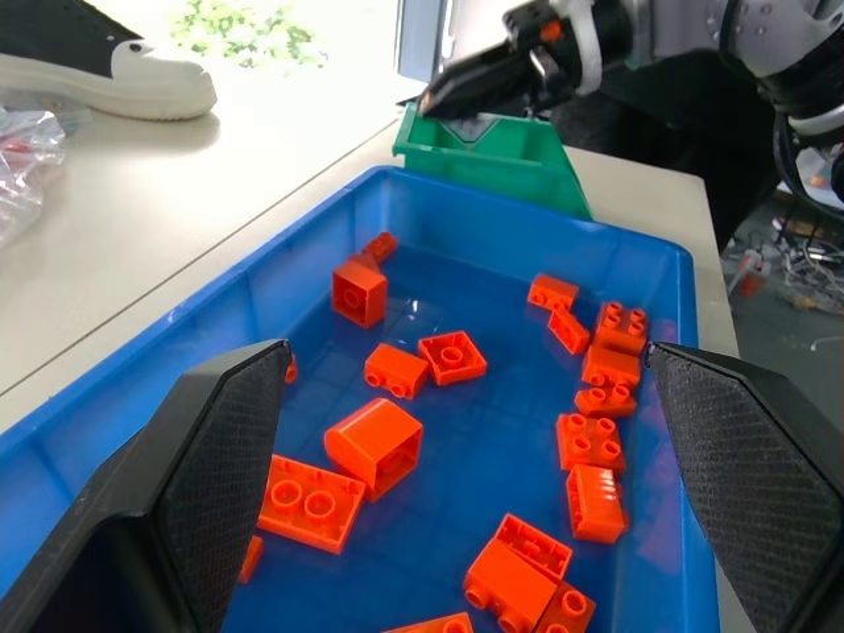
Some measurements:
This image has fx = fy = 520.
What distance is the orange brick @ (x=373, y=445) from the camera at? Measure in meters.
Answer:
approx. 0.214 m
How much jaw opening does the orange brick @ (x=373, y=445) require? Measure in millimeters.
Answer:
approx. 36 mm
